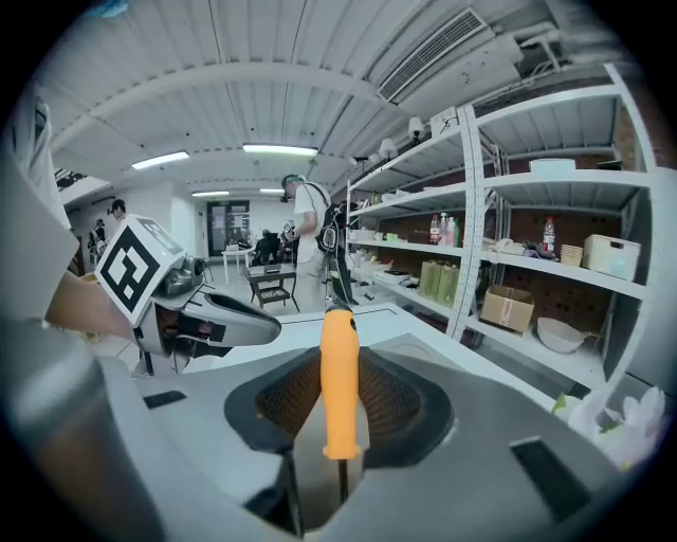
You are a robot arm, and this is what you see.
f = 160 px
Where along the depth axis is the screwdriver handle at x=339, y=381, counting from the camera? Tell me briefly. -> Roughly 0.09 m.
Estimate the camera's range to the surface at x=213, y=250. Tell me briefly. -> Roughly 4.82 m.
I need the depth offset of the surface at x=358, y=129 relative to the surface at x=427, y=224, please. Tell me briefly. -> Roughly 0.33 m farther from the camera.
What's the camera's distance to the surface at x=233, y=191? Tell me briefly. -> Roughly 4.13 m from the viewpoint.
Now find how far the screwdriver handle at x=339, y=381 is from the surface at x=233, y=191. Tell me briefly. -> My estimate is 5.81 m.
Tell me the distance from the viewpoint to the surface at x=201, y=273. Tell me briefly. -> About 0.16 m.
